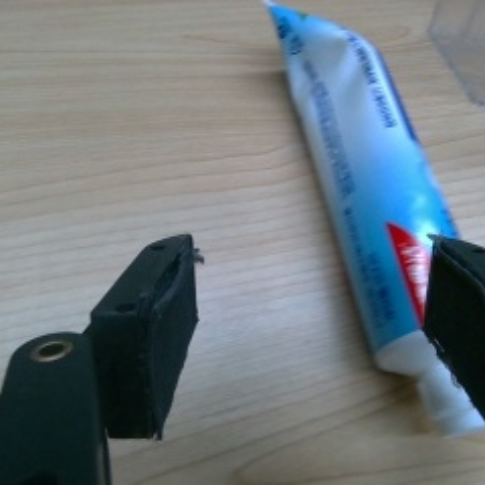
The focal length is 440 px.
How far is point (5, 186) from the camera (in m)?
0.177
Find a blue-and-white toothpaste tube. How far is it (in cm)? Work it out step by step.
Pixel: (382, 195)
Opposite edges: (337, 227), (439, 195)
Size in pixels = sqrt((439 - 337)^2 + (227 - 195)^2) = 107 px
Physical size ≈ 3.7 cm
Distance from the camera = focal length * physical size / size in pixels = 440 * 3.7 / 107 = 15.2 cm
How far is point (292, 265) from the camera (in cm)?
17.0
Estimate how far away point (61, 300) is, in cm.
15.3
